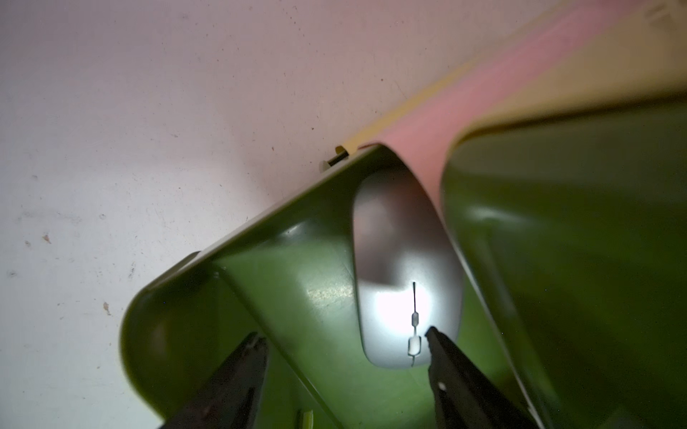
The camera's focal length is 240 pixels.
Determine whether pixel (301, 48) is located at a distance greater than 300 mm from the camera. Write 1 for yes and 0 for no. 0
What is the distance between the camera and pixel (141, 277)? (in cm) ~19.1 cm
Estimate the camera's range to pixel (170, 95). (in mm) ~174 mm
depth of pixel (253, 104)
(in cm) ~18.6 cm
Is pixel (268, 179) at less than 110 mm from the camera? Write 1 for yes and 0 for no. 0
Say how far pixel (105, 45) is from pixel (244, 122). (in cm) ~9.7 cm
